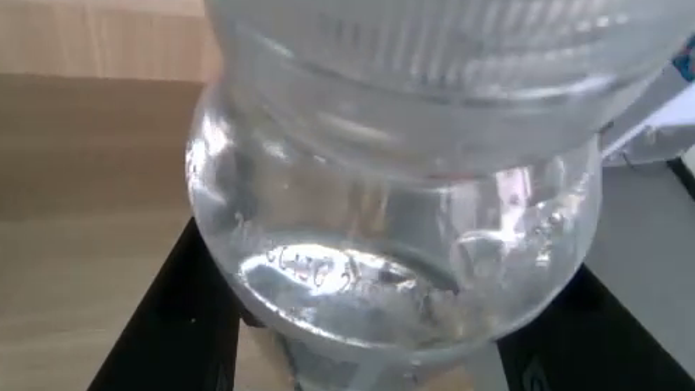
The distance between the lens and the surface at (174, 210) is 0.53 m.
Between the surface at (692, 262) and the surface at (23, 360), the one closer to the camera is the surface at (23, 360).
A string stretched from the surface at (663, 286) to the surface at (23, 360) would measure 2.18 m.
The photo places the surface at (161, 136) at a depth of 0.57 m.
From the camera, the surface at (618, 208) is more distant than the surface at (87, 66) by 1.52 m.
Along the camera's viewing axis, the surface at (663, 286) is 1.90 m out.
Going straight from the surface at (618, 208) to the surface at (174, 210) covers 2.04 m.
